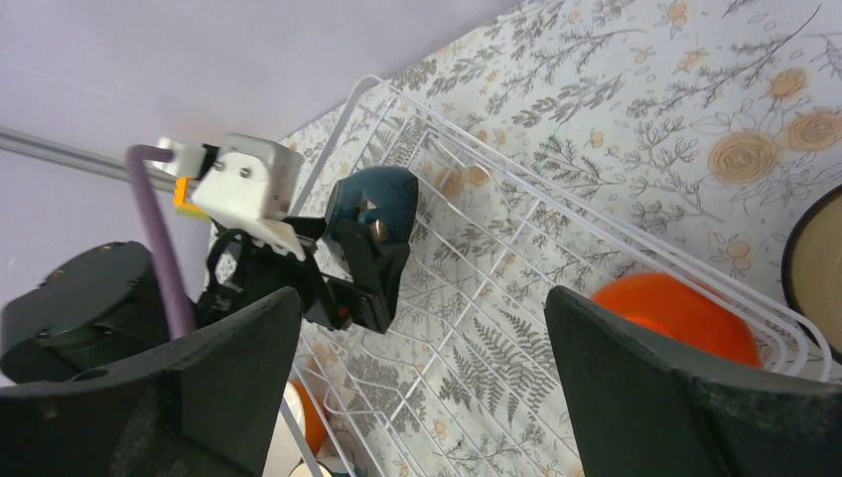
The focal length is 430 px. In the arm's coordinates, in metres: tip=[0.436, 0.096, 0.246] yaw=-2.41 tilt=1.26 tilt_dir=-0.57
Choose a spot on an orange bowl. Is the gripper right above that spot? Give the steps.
Orange bowl: at (650, 298)
Where the gripper would land: (631, 335)
Gap right in the picture ≈ 0.032 m
Gap up in the picture ≈ 0.017 m
Picture right, in the arm's axes = (cos(yaw), sin(yaw)) = (cos(-2.41), sin(-2.41)) = (-0.744, -0.668)
Picture up, in the arm's axes = (-sin(yaw), cos(yaw)) = (0.668, -0.744)
Move = gap right × picture right + gap up × picture up = 0.032 × (-0.744, -0.668) + 0.017 × (0.668, -0.744) = (-0.012, -0.034) m
Target = tip + move = (0.436, 0.096) + (-0.012, -0.034) = (0.424, 0.062) m
Length of the move = √((-0.012)² + (-0.034)²) = 0.036 m
Lined up (within 0.02 m)? 0.036 ≥ 0.02, so no
